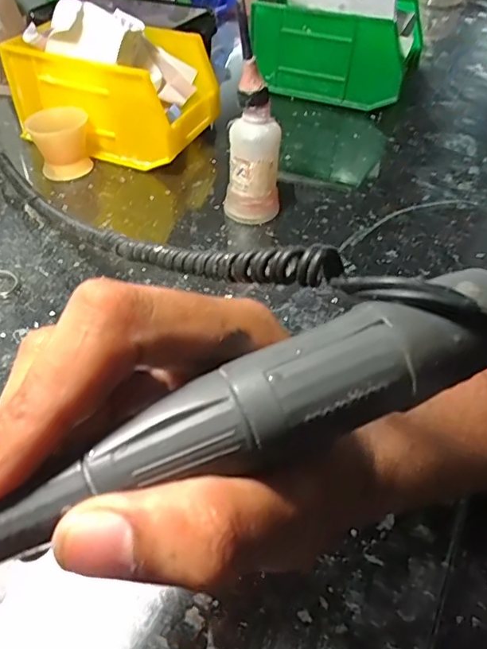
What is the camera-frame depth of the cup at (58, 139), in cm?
45.6
